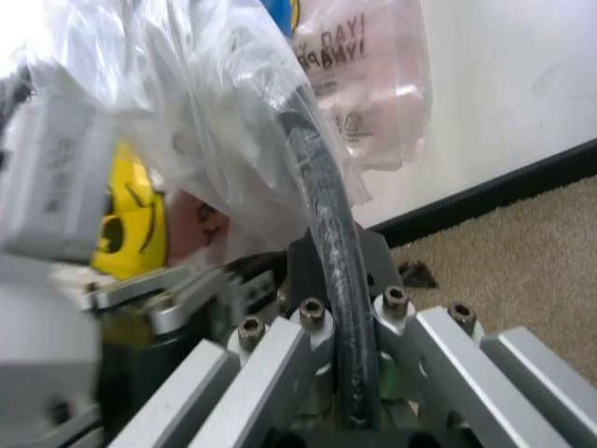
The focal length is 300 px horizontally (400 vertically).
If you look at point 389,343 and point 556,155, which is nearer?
point 389,343

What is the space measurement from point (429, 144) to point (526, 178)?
172 millimetres

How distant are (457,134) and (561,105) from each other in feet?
0.454

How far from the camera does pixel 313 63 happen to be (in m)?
0.342

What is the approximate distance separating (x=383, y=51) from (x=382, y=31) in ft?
0.049

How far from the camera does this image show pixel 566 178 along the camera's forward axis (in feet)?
1.546

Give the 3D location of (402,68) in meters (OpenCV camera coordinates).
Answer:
(0.108, -0.118, 0.303)

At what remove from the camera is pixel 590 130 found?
438mm

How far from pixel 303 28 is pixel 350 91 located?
0.072 metres

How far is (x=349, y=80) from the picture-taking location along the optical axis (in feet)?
1.100

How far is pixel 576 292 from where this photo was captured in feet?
1.294

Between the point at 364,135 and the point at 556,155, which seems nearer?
the point at 364,135

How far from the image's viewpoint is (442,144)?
0.449m

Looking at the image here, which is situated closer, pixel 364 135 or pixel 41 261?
pixel 41 261

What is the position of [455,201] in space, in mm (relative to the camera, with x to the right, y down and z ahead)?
(264, -30, 496)

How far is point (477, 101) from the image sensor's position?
416 millimetres

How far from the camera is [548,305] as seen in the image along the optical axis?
0.400 meters
